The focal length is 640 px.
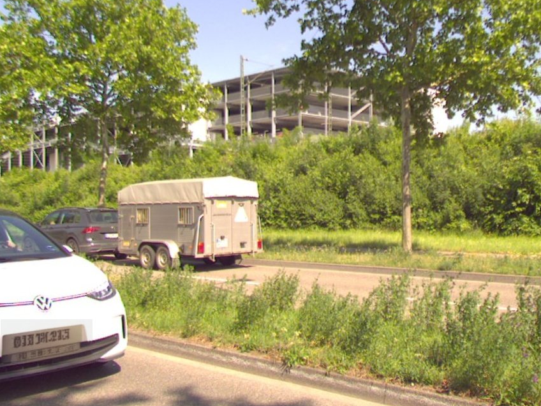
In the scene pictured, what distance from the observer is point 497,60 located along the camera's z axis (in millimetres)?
16298

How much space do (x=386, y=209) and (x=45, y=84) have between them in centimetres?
1525

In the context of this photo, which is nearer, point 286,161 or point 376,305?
point 376,305

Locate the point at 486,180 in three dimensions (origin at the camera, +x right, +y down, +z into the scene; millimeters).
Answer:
(9567, -975, 27470)

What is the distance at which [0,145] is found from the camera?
37870 mm

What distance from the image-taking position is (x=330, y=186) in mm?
33747

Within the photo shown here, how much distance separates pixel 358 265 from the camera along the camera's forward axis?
49.4 ft

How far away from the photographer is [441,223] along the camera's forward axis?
27.3 m

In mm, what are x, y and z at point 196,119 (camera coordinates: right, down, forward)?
(-2822, -3198, 25155)

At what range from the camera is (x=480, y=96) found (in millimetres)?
16052

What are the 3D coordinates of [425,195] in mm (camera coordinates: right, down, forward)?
(7143, -358, 28730)

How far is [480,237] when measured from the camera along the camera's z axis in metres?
25.5

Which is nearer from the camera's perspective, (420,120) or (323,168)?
(420,120)

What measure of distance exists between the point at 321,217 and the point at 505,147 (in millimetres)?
9710

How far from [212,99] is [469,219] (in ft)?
39.9

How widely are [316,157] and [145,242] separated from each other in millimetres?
23481

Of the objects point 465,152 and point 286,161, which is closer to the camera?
point 465,152

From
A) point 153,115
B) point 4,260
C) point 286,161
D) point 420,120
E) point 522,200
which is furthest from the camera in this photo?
point 286,161

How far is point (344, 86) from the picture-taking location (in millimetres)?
20847

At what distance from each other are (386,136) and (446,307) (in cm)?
2865

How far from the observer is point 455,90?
59.0ft

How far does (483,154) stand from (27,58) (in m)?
20.0

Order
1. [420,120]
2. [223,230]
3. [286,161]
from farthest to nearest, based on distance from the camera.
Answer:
1. [286,161]
2. [420,120]
3. [223,230]
